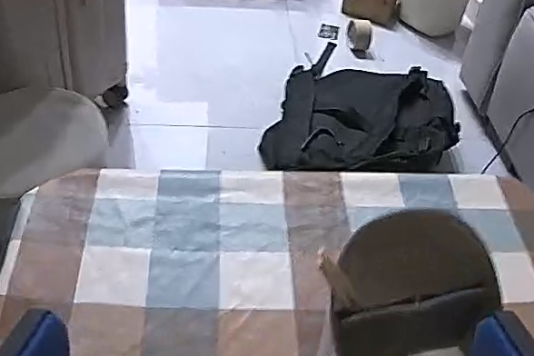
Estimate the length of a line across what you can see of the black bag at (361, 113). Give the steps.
Physical size: about 35.7 cm
Opposite edges: (281, 113), (453, 113)
Size in pixels = 453 - 281 = 172 px
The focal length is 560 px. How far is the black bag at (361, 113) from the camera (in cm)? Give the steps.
Distance from the camera = focal length * physical size / size in pixels = 560 * 35.7 / 172 = 116.2 cm
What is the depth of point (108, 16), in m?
1.007
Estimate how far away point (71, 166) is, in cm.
79.5
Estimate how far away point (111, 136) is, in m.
1.133
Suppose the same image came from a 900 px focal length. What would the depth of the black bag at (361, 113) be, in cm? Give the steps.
Distance from the camera = focal length * physical size / size in pixels = 900 * 35.7 / 172 = 186.8 cm
